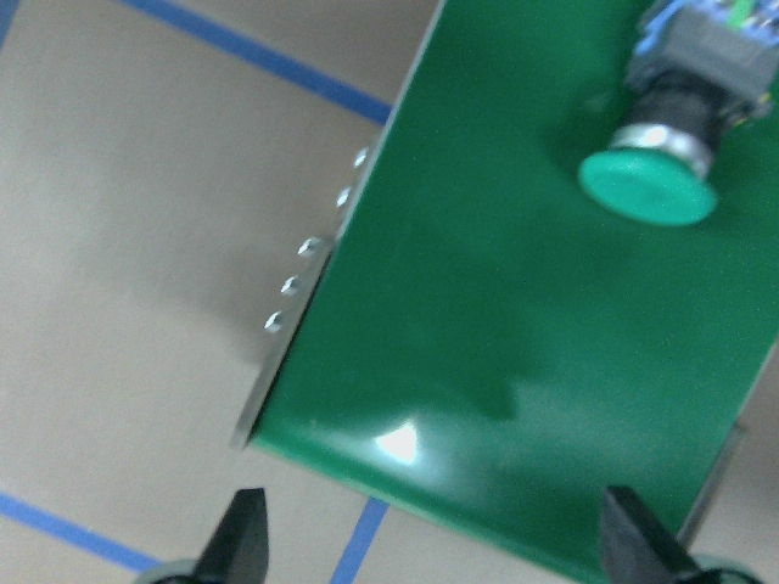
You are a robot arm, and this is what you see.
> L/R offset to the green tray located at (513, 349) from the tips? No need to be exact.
0.03m to the right or so.
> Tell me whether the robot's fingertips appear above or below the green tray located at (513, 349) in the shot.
In the shot, the robot's fingertips are below the green tray located at (513, 349).
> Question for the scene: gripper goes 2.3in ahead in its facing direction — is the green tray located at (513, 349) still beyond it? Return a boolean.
False
